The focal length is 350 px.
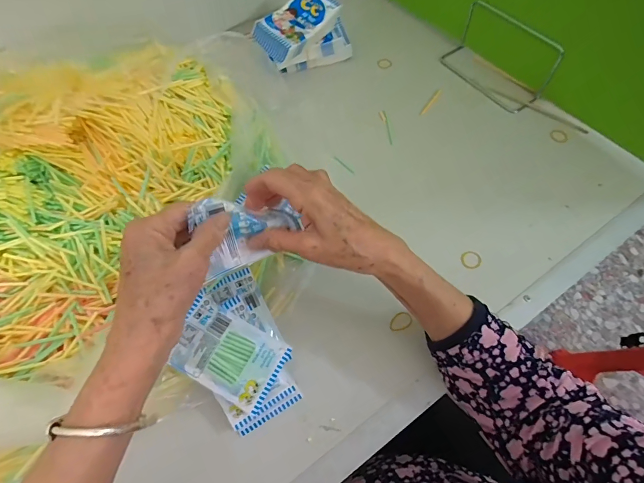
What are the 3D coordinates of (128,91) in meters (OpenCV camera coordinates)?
(-0.249, -0.193, 0.456)

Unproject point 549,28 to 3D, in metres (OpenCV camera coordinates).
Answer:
(0.296, -0.278, 0.462)

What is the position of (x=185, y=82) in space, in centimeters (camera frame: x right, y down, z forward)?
(-18.3, -21.3, 47.6)

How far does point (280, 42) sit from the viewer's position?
0.486 metres

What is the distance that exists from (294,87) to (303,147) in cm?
9.4

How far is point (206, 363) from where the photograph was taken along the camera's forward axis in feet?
1.044

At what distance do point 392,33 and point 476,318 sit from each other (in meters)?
0.494

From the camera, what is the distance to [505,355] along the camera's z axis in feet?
0.949

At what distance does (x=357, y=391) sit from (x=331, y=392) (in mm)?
25

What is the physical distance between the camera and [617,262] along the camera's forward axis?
0.927m

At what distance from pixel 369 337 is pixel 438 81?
0.386 m

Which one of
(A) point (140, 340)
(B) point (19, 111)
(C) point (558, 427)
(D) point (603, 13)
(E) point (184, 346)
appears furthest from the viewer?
(B) point (19, 111)

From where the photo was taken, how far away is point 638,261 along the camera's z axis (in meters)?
0.927

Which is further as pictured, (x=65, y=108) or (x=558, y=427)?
(x=65, y=108)

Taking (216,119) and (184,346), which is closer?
(184,346)

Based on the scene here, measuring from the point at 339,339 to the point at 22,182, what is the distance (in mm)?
417

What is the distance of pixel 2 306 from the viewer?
1.236 ft

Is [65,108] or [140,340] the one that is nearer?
[140,340]

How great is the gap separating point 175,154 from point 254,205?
6.18 inches

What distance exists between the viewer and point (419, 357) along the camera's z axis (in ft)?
1.161

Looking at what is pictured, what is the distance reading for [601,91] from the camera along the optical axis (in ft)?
1.278

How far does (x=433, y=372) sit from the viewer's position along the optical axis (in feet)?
1.135

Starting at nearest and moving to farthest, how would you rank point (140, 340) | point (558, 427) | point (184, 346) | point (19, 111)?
point (140, 340)
point (558, 427)
point (184, 346)
point (19, 111)
